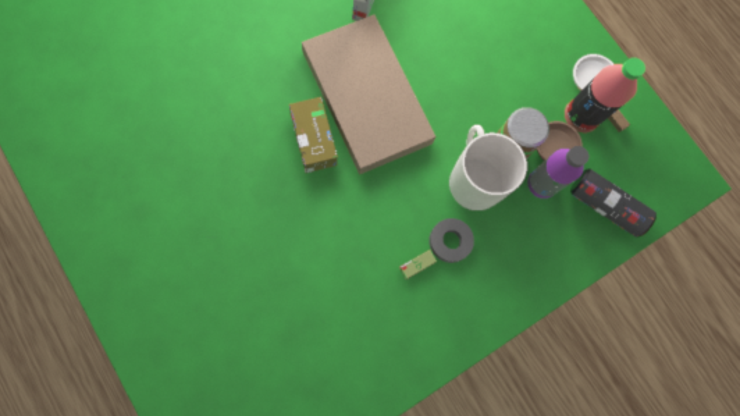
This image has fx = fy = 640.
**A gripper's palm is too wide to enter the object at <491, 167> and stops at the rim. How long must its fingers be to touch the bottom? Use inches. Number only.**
4.7

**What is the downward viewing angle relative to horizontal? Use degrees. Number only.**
77

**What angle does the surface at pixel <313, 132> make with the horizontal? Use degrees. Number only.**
0

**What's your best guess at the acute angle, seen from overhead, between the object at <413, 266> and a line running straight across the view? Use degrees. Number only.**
30

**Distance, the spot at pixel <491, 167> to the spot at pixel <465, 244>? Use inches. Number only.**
5.8

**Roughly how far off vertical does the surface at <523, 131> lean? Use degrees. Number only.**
89

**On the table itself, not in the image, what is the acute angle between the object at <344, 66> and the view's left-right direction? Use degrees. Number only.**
66

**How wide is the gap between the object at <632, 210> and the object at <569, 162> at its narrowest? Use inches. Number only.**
0.7

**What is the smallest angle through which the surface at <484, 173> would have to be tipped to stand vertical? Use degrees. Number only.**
89

